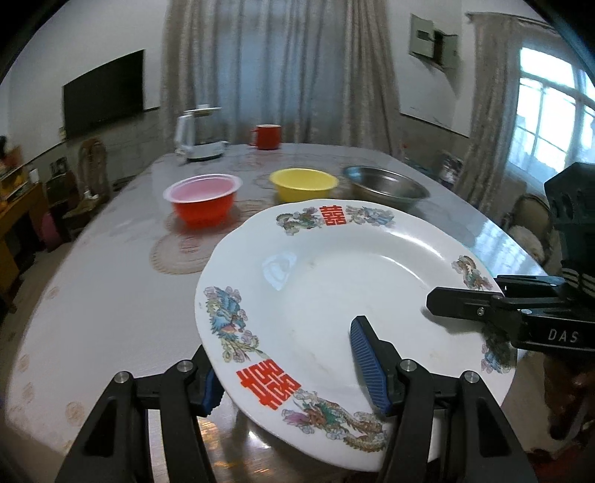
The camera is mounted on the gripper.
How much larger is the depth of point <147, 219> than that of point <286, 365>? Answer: Point <147, 219> is farther by 24.2 centimeters.
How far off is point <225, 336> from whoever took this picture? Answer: Depth: 9.0 centimeters.
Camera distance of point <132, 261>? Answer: 25.2 centimeters from the camera.
